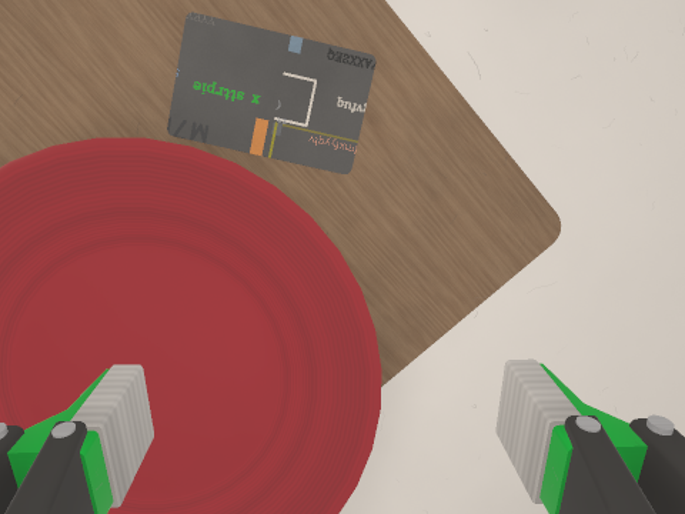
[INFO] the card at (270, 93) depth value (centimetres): 20
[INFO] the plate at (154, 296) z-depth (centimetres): 21
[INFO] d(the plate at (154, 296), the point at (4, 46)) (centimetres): 13
